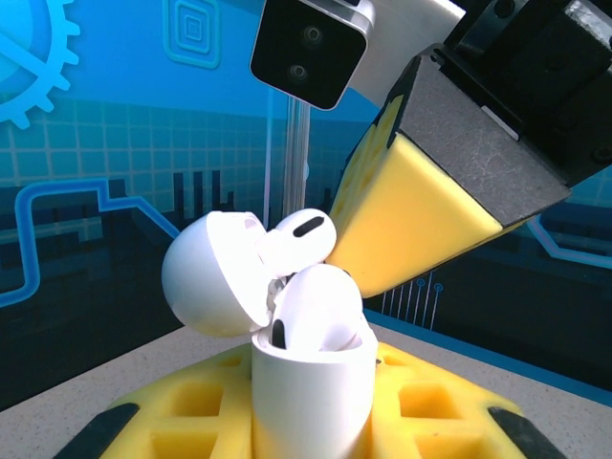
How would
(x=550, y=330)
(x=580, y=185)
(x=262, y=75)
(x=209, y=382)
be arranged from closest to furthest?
(x=209, y=382) → (x=262, y=75) → (x=580, y=185) → (x=550, y=330)

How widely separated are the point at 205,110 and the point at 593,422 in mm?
783

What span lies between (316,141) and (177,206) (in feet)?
1.18

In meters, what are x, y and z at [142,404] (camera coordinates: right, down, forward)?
(-0.029, 0.032, 0.067)

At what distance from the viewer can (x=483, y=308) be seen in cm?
70.9

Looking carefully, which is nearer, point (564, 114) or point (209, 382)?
point (209, 382)

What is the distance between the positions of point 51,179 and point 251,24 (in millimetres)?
465

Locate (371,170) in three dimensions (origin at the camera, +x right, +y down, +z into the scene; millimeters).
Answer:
(18, -16, 102)

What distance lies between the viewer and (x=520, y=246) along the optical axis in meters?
0.66

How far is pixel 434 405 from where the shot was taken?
0.07 metres

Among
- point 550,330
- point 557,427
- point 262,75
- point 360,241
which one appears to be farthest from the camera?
point 550,330

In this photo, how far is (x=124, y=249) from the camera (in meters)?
0.59

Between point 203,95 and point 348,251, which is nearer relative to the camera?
point 348,251

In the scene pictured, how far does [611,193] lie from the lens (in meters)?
0.57

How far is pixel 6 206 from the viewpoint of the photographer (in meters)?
0.45

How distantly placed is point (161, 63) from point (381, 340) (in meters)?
0.62

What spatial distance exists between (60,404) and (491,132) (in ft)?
2.01

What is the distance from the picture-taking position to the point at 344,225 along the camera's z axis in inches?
3.91

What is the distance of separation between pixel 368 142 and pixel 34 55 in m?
0.51

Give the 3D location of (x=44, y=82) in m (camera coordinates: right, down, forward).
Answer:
(-0.329, -0.184, 0.463)

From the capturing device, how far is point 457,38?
0.13 metres

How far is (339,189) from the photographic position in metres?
0.14

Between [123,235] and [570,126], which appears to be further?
[123,235]
